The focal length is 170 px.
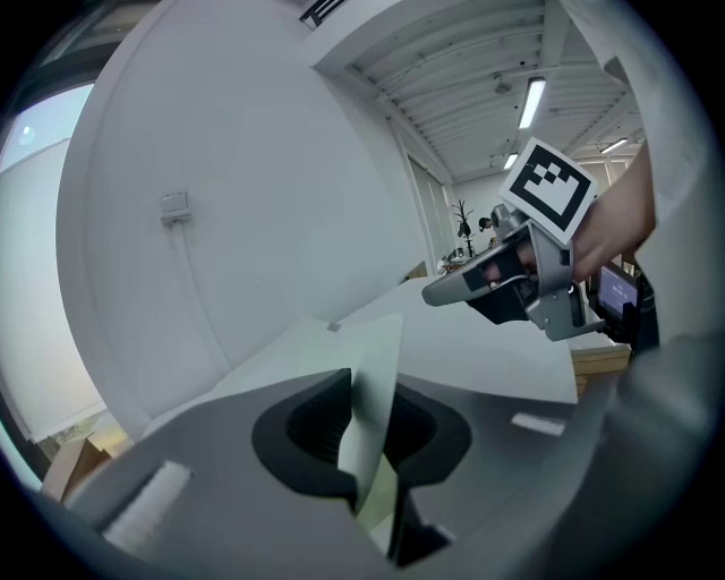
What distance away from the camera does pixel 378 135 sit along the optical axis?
4.230 feet

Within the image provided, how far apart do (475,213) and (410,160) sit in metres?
2.615

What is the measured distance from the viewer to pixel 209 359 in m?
0.352

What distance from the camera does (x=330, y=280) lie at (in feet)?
2.312

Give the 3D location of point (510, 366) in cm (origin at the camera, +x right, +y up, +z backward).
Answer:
(24.3, -12.9, -20.9)

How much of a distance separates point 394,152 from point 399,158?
9.8 centimetres

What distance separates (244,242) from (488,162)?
5.705m

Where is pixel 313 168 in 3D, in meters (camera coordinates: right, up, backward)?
(-0.216, 0.549, -0.682)

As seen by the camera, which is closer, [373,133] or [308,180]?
[308,180]

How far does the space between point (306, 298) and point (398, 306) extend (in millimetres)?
336

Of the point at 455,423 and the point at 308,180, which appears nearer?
the point at 455,423

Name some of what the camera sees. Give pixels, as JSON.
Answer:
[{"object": "pale green folder cover", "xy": [376, 386]}]

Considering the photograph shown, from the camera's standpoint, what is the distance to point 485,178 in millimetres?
3682

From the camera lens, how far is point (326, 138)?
0.764m

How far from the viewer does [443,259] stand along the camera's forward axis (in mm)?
3107

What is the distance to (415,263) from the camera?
1476 mm

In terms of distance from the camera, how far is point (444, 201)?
3.899 meters

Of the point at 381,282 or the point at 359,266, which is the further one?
the point at 381,282
